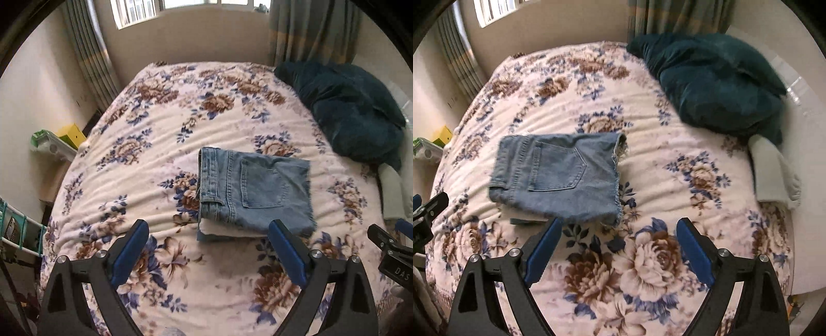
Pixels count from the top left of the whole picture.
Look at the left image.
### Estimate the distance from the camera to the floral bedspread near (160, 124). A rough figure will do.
631 millimetres.

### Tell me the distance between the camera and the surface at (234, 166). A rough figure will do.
375 millimetres.

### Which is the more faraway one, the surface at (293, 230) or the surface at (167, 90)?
The surface at (167, 90).

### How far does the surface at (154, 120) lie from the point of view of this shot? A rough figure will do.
644 millimetres.

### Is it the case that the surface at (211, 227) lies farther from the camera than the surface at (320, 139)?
No.

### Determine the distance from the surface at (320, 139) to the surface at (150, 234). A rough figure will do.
758 millimetres.

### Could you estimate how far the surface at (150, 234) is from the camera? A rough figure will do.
399 millimetres.

